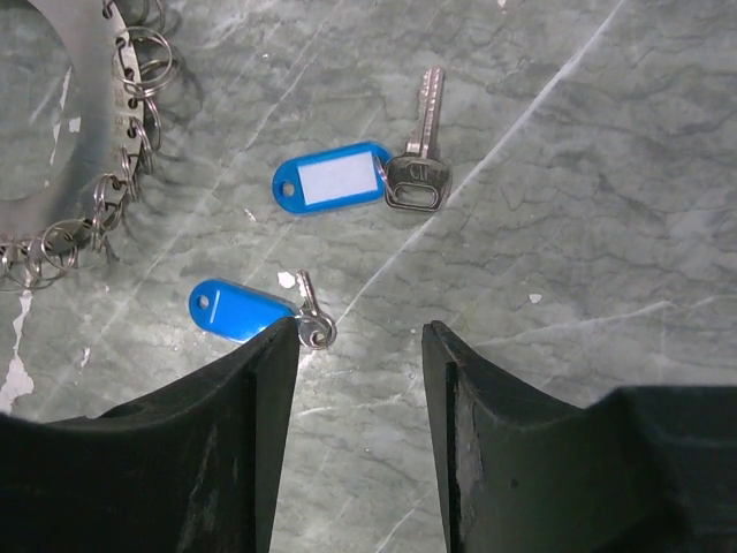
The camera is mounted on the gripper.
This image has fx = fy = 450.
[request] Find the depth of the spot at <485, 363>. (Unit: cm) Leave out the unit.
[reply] 10.2
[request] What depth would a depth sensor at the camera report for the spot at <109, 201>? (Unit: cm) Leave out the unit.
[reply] 19.0
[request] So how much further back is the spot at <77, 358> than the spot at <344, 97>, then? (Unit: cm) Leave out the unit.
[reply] 3.5
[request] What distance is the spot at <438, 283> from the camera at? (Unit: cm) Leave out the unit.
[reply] 17.6
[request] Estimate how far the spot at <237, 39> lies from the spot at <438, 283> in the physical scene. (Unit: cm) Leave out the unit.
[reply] 12.3
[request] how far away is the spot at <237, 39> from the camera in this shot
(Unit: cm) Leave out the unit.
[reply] 17.5
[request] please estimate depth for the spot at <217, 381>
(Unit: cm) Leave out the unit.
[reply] 9.0
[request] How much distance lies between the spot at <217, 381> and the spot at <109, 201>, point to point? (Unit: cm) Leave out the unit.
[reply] 13.9
